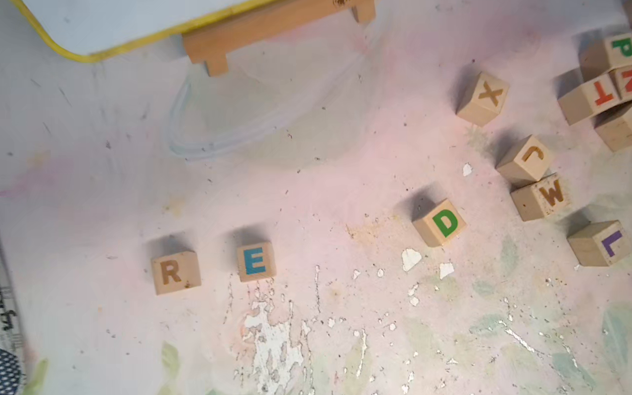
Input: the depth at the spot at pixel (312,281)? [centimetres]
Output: 30.7 centimetres.
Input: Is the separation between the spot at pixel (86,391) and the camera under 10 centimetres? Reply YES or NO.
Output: NO.
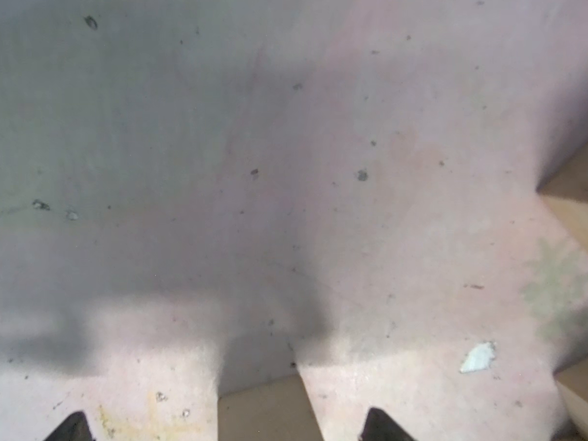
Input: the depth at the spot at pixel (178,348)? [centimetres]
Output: 9.8 centimetres.
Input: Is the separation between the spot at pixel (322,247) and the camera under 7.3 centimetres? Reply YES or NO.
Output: NO.
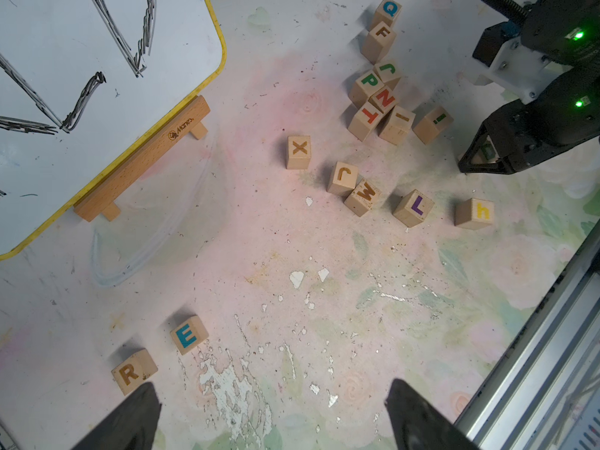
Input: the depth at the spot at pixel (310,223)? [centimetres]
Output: 34.1 centimetres.
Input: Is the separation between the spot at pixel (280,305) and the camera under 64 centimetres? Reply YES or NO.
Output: YES.
